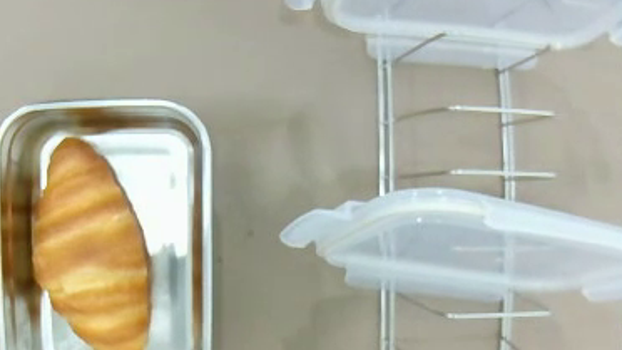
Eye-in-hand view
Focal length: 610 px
Measured across, the golden croissant near (91,250) comes to seven centimetres.
The longest measurement of the golden croissant near (91,250) is around thirteen centimetres.
Seen from the camera, the golden croissant near (91,250) lies at a depth of thirty-five centimetres.
